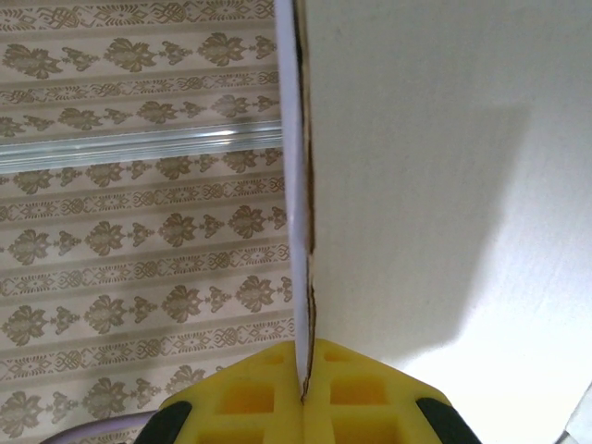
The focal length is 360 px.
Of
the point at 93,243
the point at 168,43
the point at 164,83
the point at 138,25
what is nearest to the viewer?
the point at 138,25

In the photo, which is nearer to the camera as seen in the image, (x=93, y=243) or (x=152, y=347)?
(x=152, y=347)

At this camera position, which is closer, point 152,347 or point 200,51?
point 200,51

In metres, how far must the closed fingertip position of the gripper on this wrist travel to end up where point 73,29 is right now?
0.564

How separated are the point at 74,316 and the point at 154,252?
6.92 inches

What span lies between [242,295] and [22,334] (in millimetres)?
386

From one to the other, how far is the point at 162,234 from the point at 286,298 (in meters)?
0.268

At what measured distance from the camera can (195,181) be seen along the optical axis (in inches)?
28.77

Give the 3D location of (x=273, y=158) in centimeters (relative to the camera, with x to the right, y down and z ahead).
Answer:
(-5.3, -13.2, 76.0)

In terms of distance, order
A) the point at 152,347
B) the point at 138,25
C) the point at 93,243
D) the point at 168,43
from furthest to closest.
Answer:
the point at 93,243 > the point at 152,347 > the point at 168,43 > the point at 138,25

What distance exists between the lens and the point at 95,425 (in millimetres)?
592

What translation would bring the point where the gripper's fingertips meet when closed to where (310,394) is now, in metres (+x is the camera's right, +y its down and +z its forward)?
(0.001, -0.004, -0.028)

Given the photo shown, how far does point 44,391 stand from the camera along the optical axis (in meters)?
0.601

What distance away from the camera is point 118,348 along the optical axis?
24.79 inches

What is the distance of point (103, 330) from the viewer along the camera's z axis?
2.087 feet

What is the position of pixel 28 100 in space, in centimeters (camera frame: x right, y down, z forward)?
(-44.1, -19.8, 58.2)

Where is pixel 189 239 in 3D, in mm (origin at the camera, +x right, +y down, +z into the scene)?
(-211, 34, 696)

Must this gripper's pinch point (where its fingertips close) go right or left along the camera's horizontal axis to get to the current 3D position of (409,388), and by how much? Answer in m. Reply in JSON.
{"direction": "right", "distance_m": 0.020}

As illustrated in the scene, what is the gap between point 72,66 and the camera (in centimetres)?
53.1

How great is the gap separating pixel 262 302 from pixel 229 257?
0.344ft

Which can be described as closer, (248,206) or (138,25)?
(138,25)

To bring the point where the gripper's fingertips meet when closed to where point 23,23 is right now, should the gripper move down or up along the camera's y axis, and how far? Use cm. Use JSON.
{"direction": "up", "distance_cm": 28.7}

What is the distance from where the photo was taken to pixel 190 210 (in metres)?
0.713

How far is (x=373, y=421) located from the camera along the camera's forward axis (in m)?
0.060

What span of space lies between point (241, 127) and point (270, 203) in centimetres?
16.6

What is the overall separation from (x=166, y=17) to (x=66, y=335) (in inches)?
21.58

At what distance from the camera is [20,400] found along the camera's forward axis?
1.949 feet
